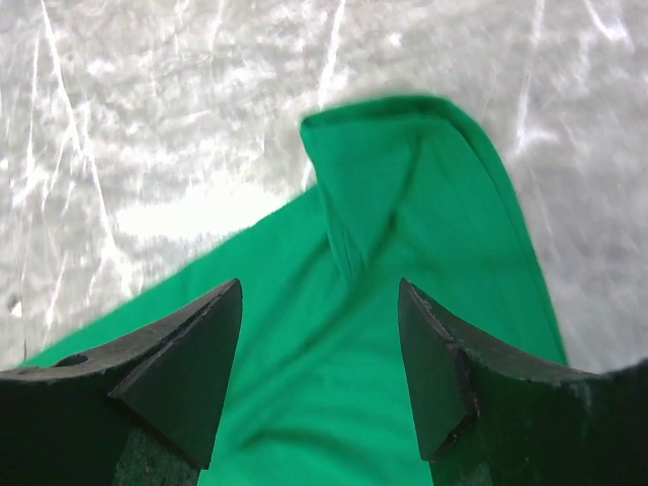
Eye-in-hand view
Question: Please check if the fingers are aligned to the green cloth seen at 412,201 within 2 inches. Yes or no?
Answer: no

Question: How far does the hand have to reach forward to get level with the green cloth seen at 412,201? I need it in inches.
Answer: The green cloth seen at 412,201 is 3.4 inches ahead.

